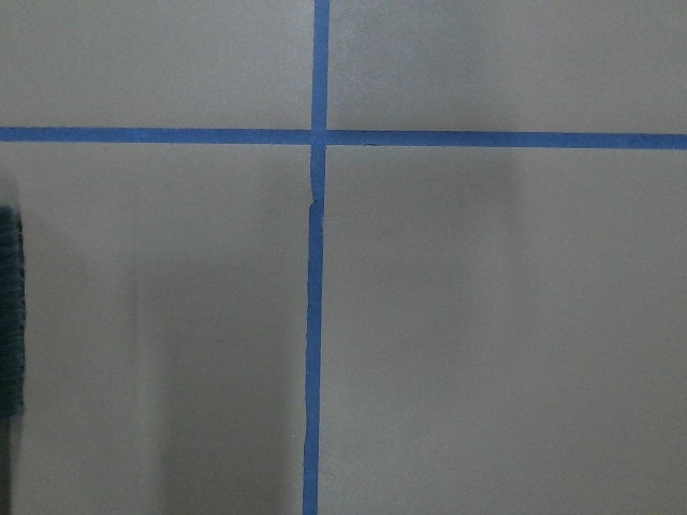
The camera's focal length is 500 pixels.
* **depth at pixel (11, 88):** 34 centimetres
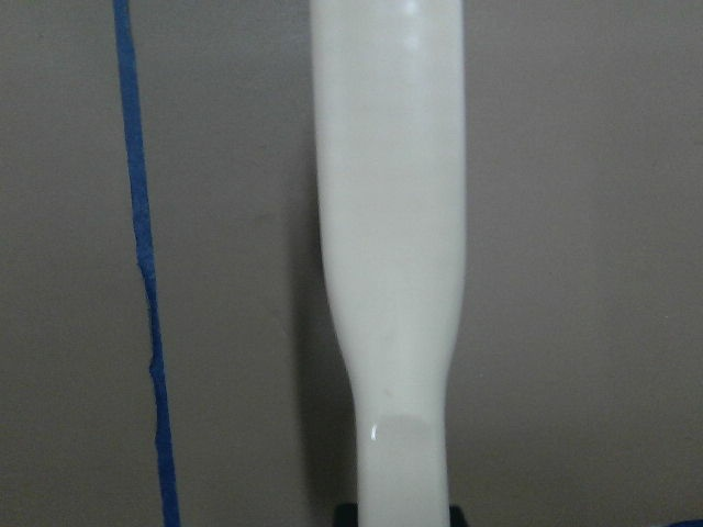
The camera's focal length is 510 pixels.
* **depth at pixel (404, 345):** 13 centimetres
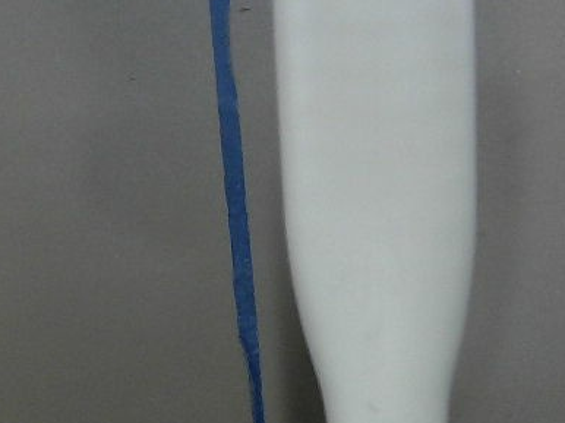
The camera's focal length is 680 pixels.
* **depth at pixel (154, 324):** 34 centimetres
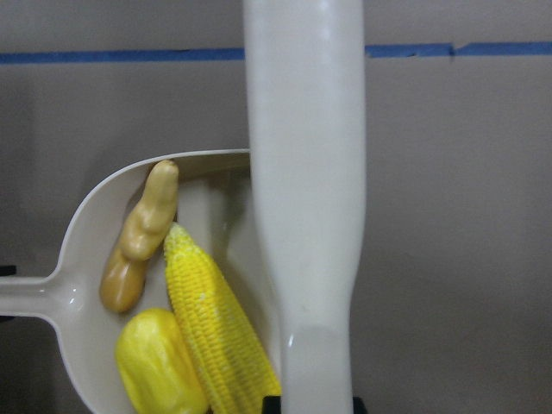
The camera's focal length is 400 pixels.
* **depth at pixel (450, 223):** 33 centimetres
